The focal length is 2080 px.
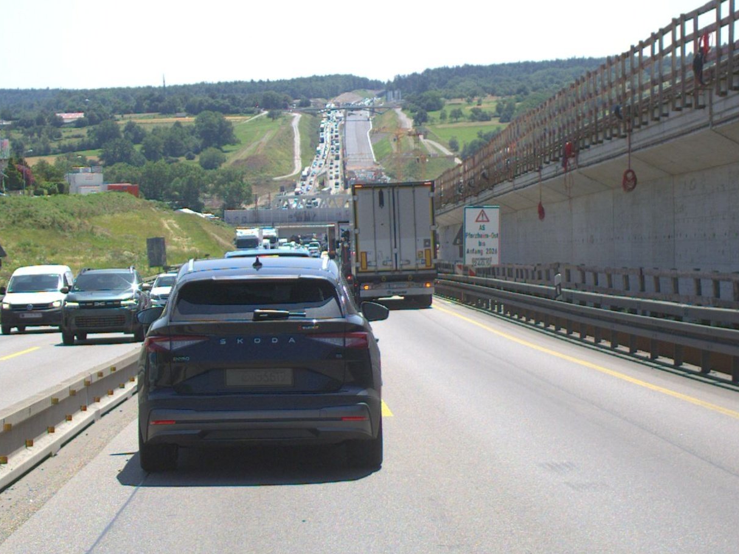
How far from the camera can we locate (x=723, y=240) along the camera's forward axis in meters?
45.9

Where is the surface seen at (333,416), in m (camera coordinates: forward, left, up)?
(14.56, 0.25, -0.97)

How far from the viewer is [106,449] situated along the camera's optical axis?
58.8 feet

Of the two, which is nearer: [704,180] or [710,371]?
[710,371]

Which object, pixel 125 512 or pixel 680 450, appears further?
pixel 680 450

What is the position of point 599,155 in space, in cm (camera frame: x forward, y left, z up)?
(5880, -645, 338)

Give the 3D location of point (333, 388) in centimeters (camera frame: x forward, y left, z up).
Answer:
(1445, 25, -77)

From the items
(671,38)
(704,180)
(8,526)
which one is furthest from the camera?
(704,180)

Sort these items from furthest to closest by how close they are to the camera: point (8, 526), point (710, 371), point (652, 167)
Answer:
point (652, 167)
point (710, 371)
point (8, 526)

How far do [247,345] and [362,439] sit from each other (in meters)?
1.04

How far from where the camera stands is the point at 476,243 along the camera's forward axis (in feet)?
231

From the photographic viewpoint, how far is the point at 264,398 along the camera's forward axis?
47.2 feet

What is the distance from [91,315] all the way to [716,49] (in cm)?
1523

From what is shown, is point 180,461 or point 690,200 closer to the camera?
point 180,461

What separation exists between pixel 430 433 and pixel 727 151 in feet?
82.2

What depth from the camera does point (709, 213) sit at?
1874 inches

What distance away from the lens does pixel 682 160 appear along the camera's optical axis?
47783mm

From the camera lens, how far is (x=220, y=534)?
12100 millimetres

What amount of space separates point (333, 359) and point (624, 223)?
47.8m

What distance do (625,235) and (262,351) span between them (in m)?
47.7

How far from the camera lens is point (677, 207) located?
170 ft

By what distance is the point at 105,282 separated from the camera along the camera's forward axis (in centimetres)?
4899

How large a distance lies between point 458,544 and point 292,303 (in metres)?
3.44
